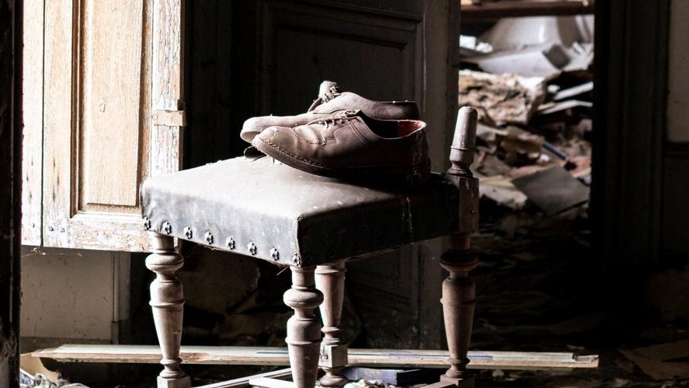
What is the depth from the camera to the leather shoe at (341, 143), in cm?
321.5
